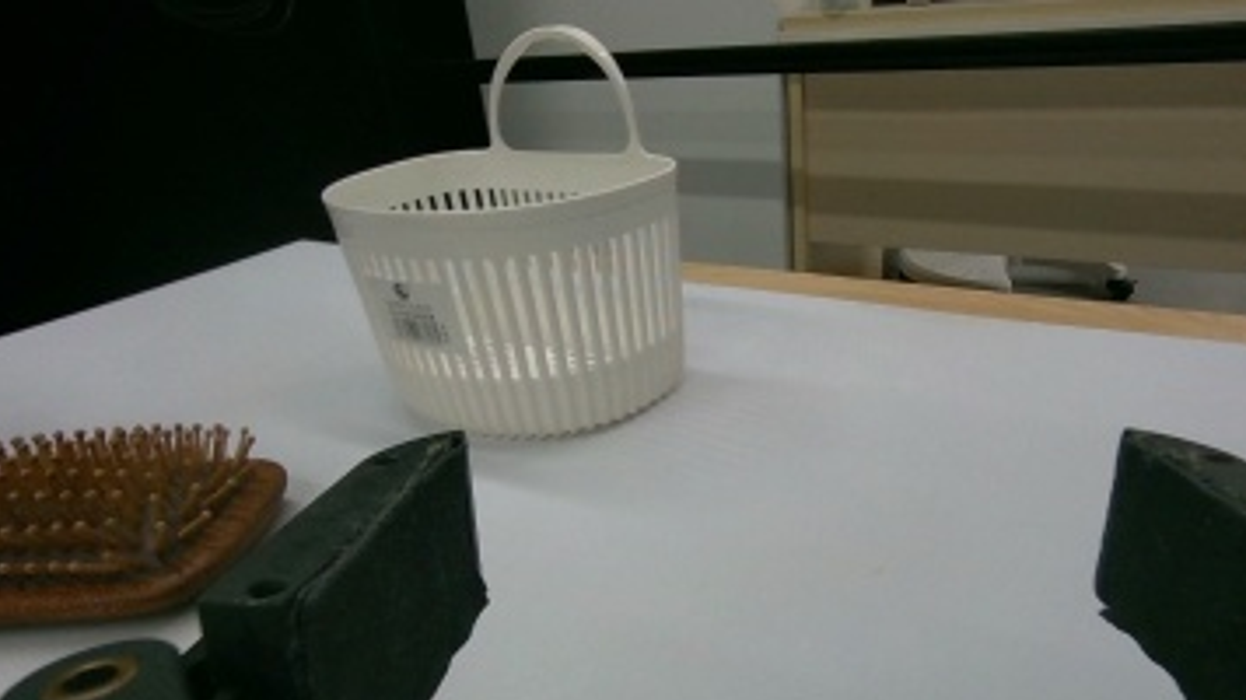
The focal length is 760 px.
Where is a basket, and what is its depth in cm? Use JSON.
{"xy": [509, 246], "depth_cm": 27.8}
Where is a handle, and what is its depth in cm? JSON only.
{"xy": [635, 141], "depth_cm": 34.1}
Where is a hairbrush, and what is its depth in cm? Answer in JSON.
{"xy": [124, 512], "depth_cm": 24.8}
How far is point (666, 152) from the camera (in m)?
1.588
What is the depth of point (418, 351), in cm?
31.5
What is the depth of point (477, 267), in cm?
28.1
